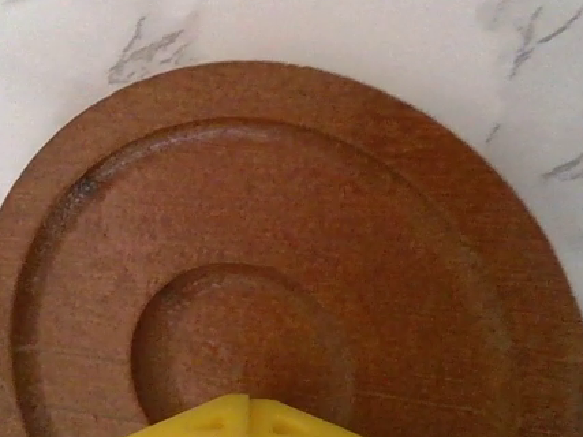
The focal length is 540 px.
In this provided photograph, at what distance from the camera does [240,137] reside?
0.087 metres

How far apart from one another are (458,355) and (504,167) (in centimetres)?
3.1

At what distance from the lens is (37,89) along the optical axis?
0.106 metres

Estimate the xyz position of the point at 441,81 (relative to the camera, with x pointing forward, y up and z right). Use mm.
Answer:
(91, 23, 25)

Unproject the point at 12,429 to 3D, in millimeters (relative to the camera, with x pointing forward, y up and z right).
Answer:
(99, -41, -54)

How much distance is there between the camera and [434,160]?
81 millimetres

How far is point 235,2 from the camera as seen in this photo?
96 millimetres

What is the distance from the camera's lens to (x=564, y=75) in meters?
0.087

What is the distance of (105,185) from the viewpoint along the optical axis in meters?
0.093

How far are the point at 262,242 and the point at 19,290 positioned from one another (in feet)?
0.159

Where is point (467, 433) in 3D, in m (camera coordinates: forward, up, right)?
(0.085, -0.033, 0.027)

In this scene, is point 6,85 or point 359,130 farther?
point 6,85

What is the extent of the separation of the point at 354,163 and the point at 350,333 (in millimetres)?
27

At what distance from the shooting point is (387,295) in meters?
0.085

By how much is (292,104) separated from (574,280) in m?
0.053

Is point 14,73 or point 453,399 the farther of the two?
point 14,73

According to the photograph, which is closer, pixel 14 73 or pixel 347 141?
pixel 347 141

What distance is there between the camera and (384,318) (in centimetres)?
8.6

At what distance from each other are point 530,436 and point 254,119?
6.4 centimetres

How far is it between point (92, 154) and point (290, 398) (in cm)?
5.4

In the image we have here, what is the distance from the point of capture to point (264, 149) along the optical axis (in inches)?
3.41
